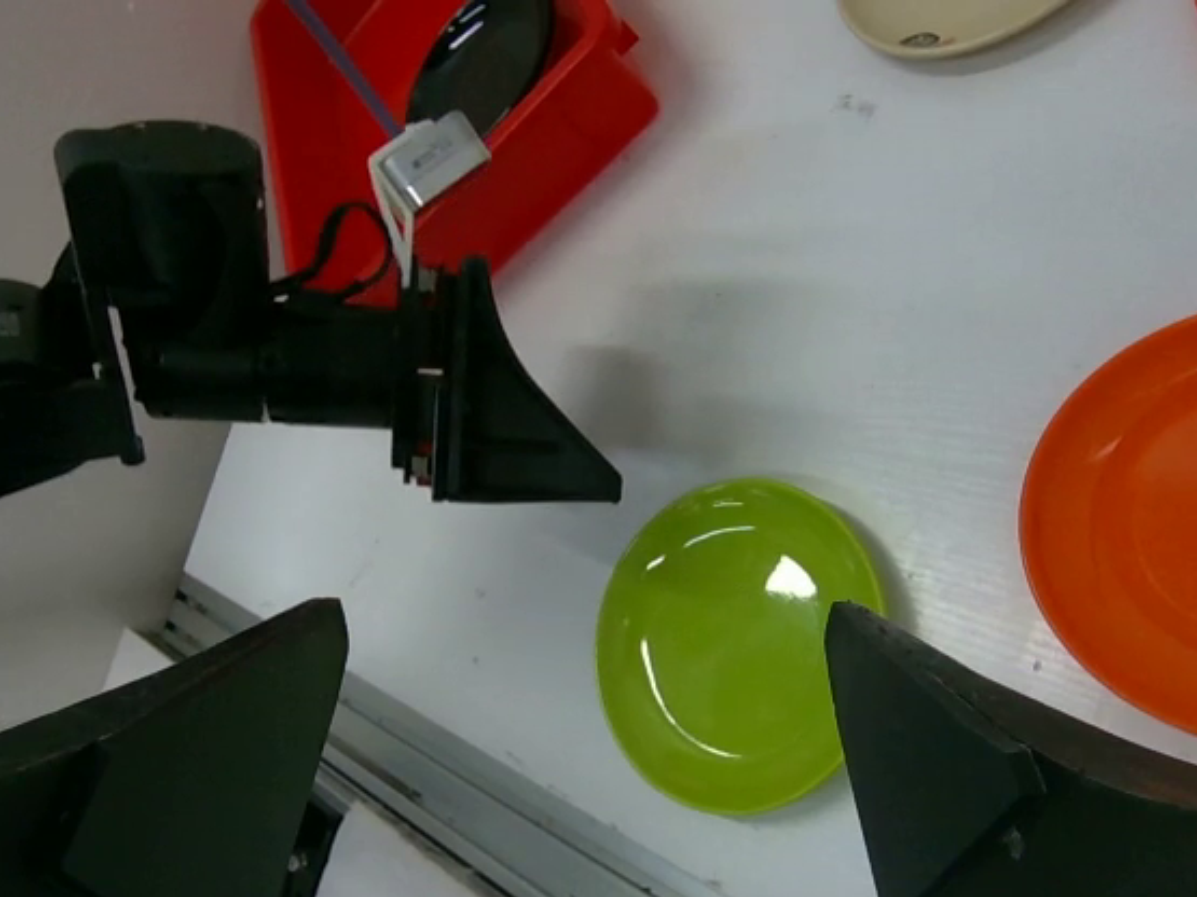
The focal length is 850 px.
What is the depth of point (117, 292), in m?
0.32
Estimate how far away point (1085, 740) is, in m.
0.09
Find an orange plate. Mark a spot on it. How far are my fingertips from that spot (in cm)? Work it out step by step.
Where the fingertips would meet: pixel (581, 620), depth ≈ 14.9 cm
Orange plate: pixel (1152, 494), depth ≈ 30.2 cm
Forward = object depth − fingertip depth = 30.2 − 14.9 = 15.3 cm
Right of the fingertips ≈ 20.0 cm
Down from the fingertips ≈ -2.5 cm
Straight-line distance = √(forward² + right² + down²) = √(15.3² + 20.0² + (-2.5)²) = 25.3 cm
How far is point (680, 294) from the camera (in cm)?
47.1
